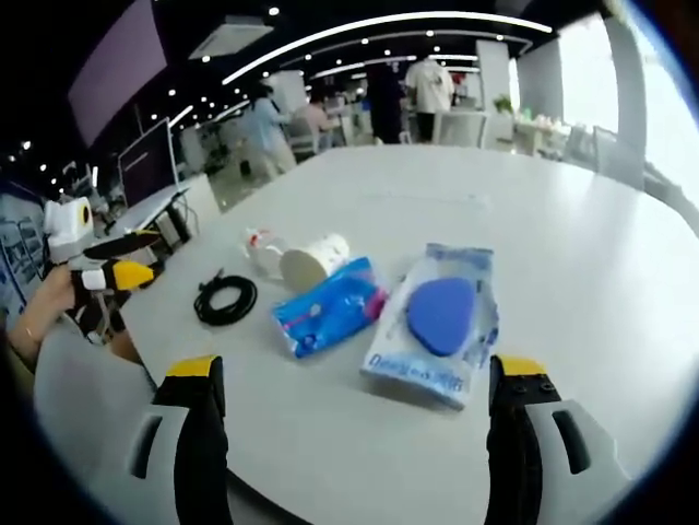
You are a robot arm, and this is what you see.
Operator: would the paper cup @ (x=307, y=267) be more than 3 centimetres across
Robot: yep
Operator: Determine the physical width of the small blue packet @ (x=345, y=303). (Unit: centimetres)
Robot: The small blue packet @ (x=345, y=303) is roughly 6.6 centimetres across.
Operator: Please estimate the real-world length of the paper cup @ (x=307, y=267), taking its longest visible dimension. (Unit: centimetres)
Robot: The actual length of the paper cup @ (x=307, y=267) is close to 9.1 centimetres.
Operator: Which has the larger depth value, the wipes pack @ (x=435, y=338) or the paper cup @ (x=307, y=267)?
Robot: Measured from the camera, the farther of the wipes pack @ (x=435, y=338) and the paper cup @ (x=307, y=267) is the paper cup.
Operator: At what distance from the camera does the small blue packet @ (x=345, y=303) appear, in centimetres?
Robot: In this image, the depth of the small blue packet @ (x=345, y=303) is roughly 25.8 centimetres.
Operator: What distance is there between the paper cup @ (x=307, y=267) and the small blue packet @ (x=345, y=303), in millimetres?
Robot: The vector from the paper cup @ (x=307, y=267) to the small blue packet @ (x=345, y=303) has a length of 61 millimetres.
